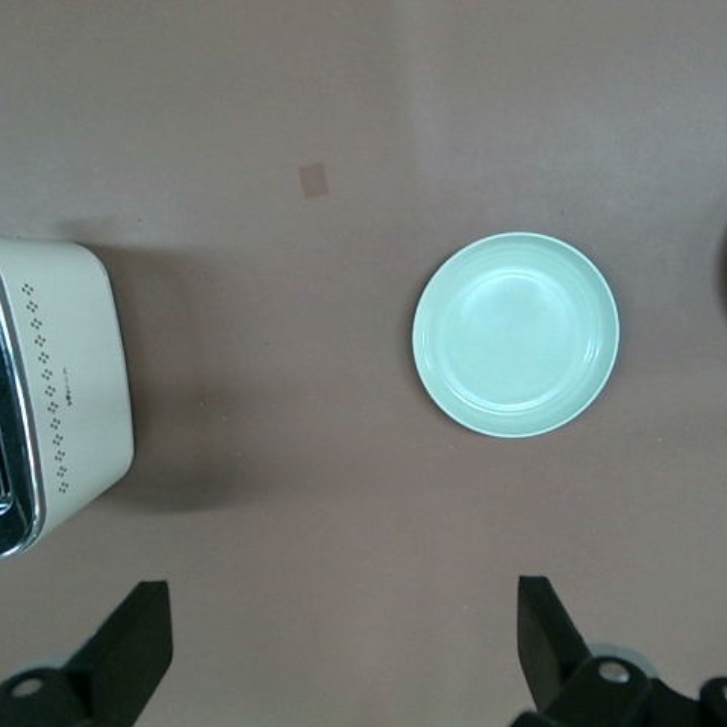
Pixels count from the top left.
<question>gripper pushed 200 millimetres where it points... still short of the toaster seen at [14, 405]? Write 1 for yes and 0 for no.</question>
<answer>1</answer>
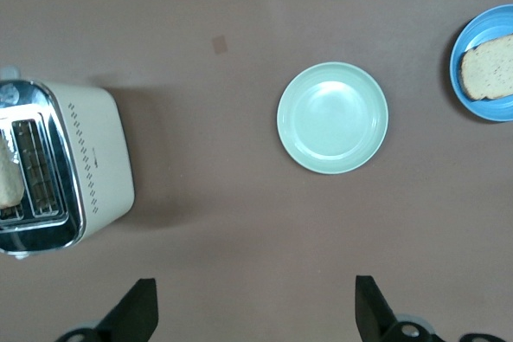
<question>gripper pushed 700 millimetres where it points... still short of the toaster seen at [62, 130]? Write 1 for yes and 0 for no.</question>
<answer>0</answer>
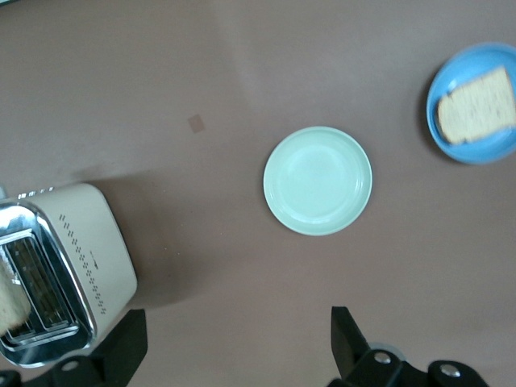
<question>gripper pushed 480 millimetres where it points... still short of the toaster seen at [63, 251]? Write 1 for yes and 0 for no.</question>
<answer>0</answer>
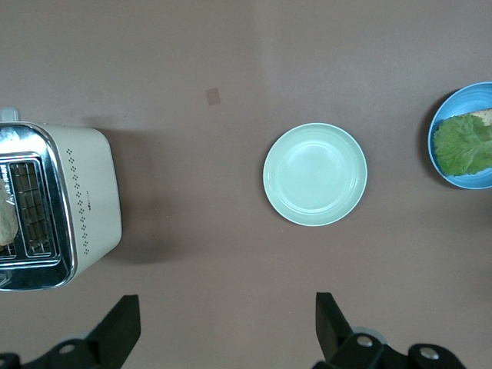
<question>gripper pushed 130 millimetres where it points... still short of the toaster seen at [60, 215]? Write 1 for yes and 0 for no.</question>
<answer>1</answer>
